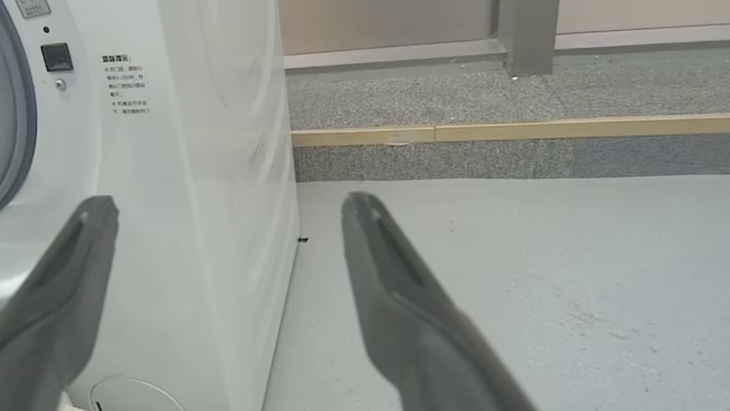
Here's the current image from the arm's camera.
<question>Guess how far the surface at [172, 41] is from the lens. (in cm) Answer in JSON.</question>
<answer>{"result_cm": 39.1}</answer>
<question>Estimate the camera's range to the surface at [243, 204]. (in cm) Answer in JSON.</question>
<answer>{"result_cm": 59.4}</answer>
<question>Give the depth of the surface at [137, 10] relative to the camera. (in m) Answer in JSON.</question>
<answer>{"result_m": 0.361}</answer>
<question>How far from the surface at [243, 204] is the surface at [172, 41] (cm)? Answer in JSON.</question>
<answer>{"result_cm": 23.7}</answer>
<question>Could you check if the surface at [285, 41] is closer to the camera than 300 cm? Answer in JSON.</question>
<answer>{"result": true}</answer>
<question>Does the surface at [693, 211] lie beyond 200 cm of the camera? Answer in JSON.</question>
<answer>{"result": false}</answer>
